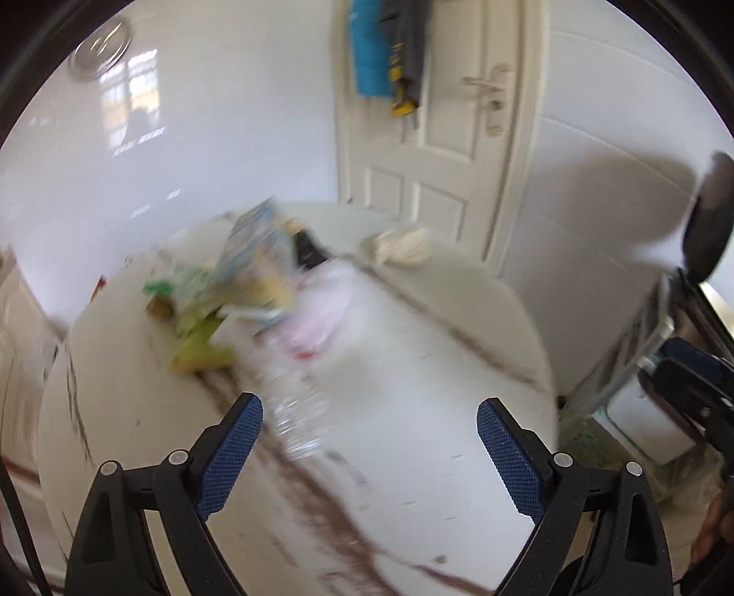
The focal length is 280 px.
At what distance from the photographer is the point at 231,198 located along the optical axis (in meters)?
1.179

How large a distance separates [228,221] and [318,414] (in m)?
0.379

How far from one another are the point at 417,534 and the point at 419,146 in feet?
3.869

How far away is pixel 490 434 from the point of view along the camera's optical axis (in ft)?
0.313

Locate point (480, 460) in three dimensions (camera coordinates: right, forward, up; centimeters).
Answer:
(7.3, 17.3, -9.3)

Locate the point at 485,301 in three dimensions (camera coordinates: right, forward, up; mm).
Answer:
(112, 276, 21)

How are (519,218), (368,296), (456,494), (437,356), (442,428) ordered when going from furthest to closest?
(519,218), (368,296), (437,356), (442,428), (456,494)

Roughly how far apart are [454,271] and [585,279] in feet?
2.264

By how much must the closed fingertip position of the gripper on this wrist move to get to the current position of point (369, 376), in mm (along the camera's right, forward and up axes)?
(-1, 87, -6)

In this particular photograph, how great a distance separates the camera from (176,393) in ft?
0.657

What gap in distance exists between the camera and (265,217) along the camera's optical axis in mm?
227

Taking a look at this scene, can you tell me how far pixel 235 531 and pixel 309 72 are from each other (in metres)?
1.616

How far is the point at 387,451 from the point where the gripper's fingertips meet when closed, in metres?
0.070

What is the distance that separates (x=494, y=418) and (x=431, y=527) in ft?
0.348

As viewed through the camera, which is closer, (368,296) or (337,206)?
(368,296)

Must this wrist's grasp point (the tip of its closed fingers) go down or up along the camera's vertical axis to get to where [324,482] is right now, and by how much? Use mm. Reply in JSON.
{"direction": "down", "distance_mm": 65}

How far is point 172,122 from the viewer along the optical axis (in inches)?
30.47

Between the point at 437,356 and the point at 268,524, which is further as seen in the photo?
the point at 437,356

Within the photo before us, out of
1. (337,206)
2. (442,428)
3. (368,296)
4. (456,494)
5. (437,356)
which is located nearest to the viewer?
(456,494)

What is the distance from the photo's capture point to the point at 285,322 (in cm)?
21.5

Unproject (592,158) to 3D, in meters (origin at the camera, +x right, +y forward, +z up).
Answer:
(0.579, 0.517, 0.430)

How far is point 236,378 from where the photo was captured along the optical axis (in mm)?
213

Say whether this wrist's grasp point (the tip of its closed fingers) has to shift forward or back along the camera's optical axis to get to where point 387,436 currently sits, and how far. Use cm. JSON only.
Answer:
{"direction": "forward", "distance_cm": 5.6}

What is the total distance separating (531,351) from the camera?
0.231 meters

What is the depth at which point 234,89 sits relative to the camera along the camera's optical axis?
2.823 ft

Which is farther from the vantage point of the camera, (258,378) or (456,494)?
(258,378)

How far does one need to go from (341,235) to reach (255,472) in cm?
29.6
